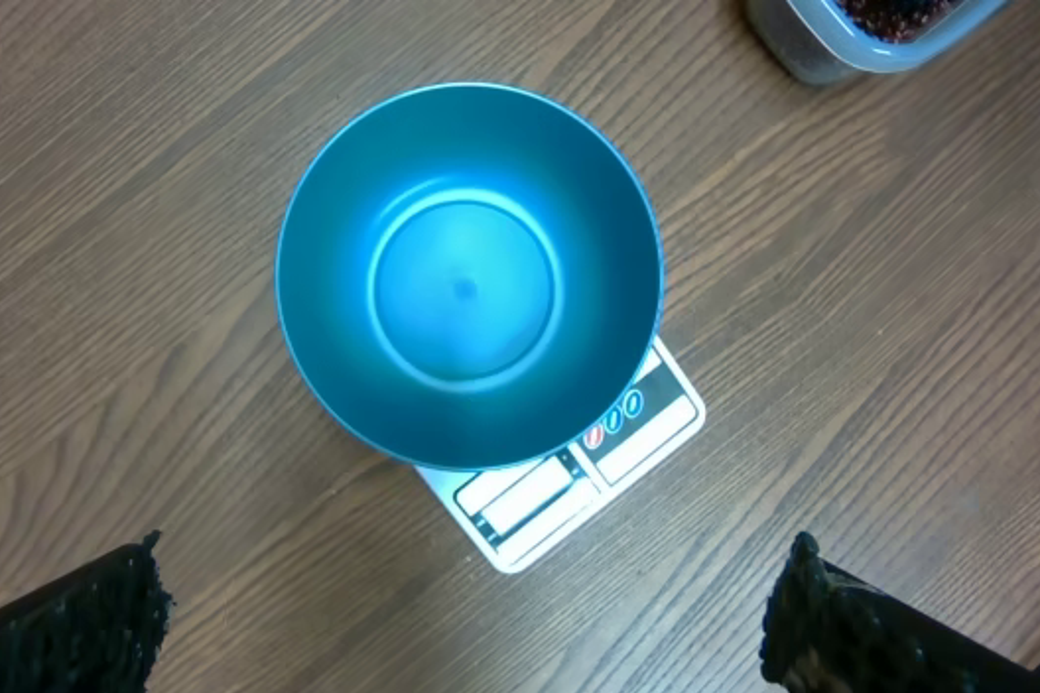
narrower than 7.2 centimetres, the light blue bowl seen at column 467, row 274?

No

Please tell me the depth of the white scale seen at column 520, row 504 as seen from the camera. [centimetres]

36.1

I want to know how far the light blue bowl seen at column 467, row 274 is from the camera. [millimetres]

340

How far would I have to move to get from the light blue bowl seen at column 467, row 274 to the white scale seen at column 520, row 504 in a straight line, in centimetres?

13.2

